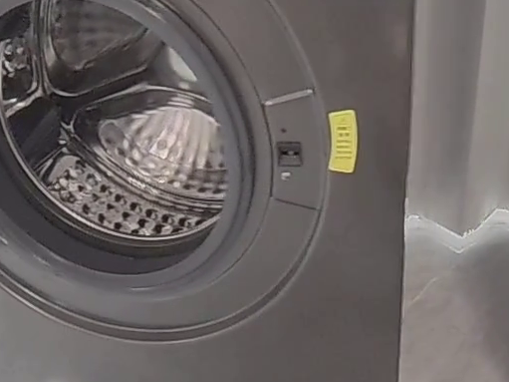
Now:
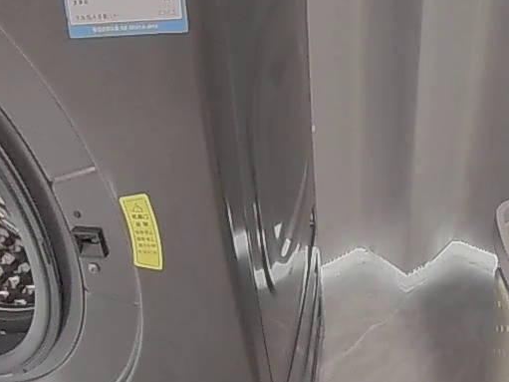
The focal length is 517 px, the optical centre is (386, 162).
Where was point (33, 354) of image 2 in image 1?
[204, 262]
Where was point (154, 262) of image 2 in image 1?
[347, 167]
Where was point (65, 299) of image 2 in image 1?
[249, 208]
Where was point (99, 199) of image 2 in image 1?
[306, 117]
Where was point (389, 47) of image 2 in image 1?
[453, 31]
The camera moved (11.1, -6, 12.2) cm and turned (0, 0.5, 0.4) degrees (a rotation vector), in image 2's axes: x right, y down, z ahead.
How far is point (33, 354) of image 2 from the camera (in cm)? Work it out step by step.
Same point in image 1: (204, 262)
Lens distortion: too large to triangulate
Depth by eye ~ 36.1 cm
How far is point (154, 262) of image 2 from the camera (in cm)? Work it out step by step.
Same point in image 1: (347, 167)
Lens distortion: too large to triangulate
Depth by eye ~ 31.1 cm
